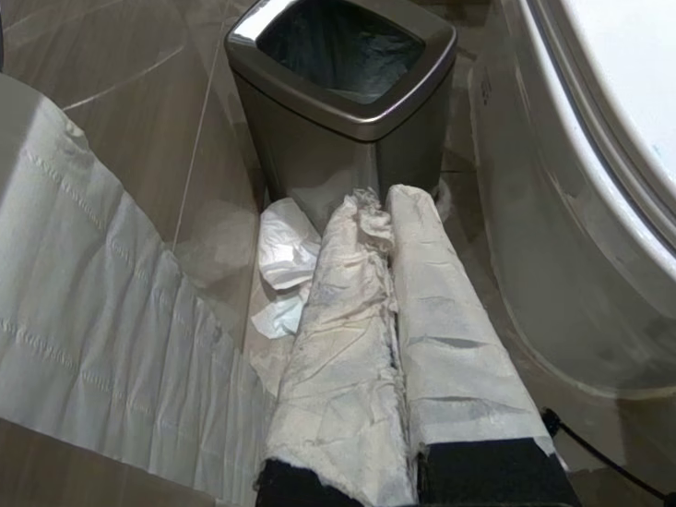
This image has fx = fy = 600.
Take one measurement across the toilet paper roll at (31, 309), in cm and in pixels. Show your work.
Physical size: about 10.2 cm
Edges: (3, 418), (78, 128)
Size in the image = sqrt((78 - 3)^2 + (418 - 128)^2) = 300 px
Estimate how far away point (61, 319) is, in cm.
20.6
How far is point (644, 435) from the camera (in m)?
0.68
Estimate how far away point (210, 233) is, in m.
0.67
